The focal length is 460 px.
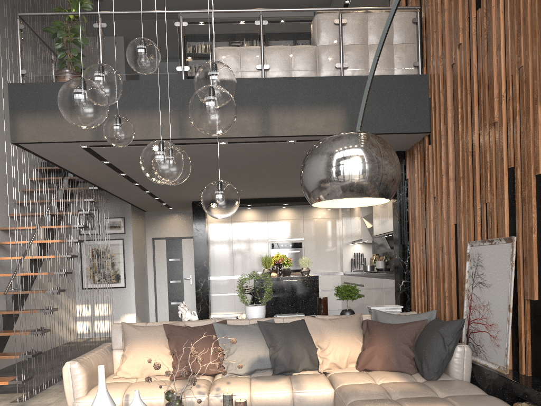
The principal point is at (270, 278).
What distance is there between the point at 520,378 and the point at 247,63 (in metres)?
3.89

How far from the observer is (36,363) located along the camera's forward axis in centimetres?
678

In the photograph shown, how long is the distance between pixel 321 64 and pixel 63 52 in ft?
8.75

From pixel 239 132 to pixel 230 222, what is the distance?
15.7 feet

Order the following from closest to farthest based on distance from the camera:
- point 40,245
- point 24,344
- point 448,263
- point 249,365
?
1. point 249,365
2. point 448,263
3. point 40,245
4. point 24,344

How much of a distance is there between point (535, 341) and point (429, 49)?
3.20 m

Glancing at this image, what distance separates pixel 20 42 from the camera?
15.6 feet

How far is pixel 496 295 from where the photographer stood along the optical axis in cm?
354

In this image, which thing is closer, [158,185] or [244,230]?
[158,185]

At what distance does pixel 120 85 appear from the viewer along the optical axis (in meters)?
2.53

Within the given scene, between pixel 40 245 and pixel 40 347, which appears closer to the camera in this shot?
pixel 40 245

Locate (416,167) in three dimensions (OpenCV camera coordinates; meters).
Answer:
(1.67, -1.27, 5.30)

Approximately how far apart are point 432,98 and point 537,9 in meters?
1.73

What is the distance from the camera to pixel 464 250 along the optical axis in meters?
4.19

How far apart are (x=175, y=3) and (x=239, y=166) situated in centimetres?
403

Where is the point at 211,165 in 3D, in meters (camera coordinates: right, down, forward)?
(-0.77, -1.47, 6.01)

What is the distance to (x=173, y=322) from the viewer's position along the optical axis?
14.1 ft

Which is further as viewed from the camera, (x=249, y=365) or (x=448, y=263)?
(x=448, y=263)

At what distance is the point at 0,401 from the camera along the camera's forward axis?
4.81 metres

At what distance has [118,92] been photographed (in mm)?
2531

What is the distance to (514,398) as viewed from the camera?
3278 millimetres

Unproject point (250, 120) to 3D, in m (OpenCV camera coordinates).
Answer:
(-0.21, -1.62, 4.77)

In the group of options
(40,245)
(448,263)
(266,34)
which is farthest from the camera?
(40,245)
